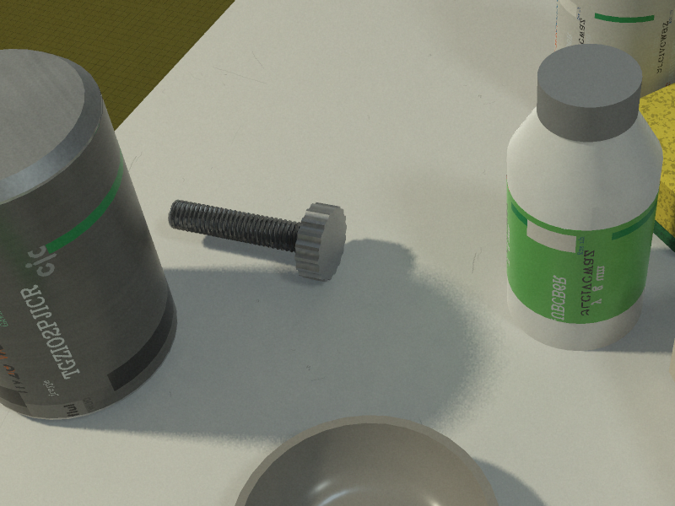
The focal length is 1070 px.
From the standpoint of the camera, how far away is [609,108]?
1.000 feet

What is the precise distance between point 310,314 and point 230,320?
0.099 ft

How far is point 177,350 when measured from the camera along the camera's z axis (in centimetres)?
39.3

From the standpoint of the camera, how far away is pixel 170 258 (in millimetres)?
425

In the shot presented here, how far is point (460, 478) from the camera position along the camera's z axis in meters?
0.327

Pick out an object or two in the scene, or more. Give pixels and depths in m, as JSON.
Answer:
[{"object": "bottle", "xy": [581, 201], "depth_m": 0.321}]

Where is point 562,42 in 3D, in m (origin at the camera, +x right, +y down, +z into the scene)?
(0.089, -0.083, 0.424)

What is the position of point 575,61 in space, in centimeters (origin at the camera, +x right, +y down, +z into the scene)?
(7.1, -5.7, 31.9)

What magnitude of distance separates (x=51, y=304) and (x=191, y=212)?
9.4cm

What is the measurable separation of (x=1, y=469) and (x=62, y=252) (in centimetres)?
9.2

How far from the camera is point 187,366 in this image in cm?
38.7

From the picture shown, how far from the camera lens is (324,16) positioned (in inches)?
20.71

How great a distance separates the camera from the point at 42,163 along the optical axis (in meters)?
0.303

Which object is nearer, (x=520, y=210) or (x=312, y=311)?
(x=520, y=210)

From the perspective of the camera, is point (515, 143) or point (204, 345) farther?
point (204, 345)

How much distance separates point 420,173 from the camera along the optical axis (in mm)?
442
